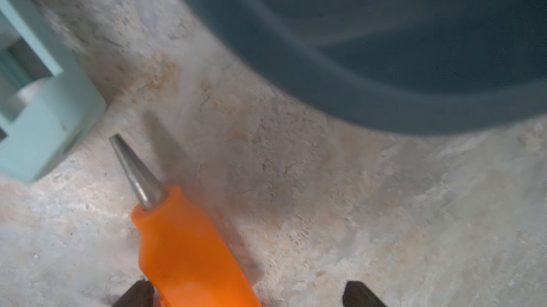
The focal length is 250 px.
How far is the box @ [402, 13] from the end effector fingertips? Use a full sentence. The box @ [402, 13] sits 11.4 cm from the gripper's fingertips.
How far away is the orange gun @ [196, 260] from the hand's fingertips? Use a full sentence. Measured at the fingertips, my distance to the orange gun @ [196, 260] is 2.4 cm.
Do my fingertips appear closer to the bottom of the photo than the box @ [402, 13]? Yes.
